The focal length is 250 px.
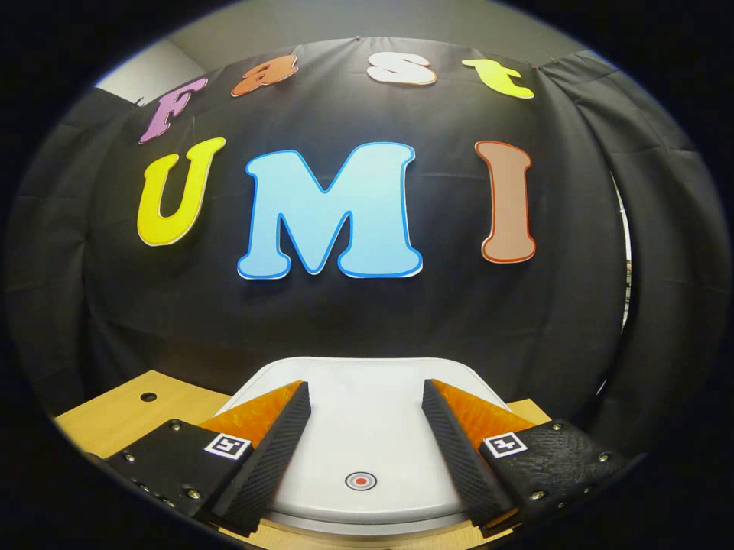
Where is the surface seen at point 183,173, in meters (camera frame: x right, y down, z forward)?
(-0.456, -0.293, 0.424)

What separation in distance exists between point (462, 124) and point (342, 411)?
596mm

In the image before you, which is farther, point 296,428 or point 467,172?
point 467,172

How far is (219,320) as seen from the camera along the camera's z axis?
451mm

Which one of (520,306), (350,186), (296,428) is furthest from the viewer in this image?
(520,306)

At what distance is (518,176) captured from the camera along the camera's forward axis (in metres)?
0.412

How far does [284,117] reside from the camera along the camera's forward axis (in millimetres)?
422

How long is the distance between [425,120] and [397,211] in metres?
0.261

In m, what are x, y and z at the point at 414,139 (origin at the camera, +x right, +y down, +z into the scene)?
(0.094, -0.310, 0.411)

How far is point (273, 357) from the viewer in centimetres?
45.6

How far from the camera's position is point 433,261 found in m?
0.426

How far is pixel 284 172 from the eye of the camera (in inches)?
16.40

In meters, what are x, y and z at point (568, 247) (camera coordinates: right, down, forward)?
(0.475, -0.081, 0.425)

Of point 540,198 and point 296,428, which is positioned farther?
point 540,198

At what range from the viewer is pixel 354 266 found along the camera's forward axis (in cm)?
41.1

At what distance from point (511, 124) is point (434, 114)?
20.3cm

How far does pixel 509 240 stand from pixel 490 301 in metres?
0.148

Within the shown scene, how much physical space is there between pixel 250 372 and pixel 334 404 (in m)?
0.410

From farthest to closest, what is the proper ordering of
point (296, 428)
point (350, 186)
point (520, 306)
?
point (520, 306), point (350, 186), point (296, 428)

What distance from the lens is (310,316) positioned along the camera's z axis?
17.40 inches

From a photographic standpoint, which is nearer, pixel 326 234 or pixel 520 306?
pixel 326 234

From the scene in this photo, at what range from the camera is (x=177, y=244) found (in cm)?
44.1

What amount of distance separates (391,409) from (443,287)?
31.8cm
